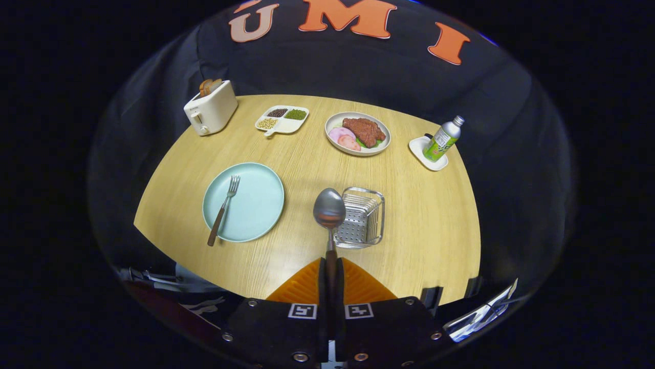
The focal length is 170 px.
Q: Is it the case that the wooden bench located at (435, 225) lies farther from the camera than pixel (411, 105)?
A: no
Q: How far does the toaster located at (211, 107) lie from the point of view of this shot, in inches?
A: 13.8 inches
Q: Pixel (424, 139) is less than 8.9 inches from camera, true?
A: no
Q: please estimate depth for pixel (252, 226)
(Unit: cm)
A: 31.4 centimetres
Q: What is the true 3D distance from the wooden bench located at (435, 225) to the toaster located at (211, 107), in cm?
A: 74.2 centimetres
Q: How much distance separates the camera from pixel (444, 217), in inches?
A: 14.6 inches
